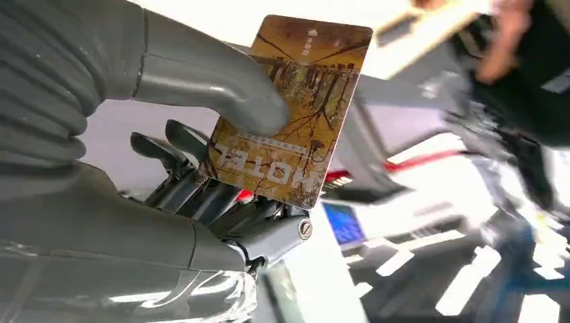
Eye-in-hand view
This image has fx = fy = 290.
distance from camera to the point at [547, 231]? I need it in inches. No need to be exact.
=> approx. 61 inches
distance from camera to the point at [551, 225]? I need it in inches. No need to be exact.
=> approx. 60 inches
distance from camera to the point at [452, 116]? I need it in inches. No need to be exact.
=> approx. 73 inches
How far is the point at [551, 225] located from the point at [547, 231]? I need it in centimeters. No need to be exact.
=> approx. 5 centimeters
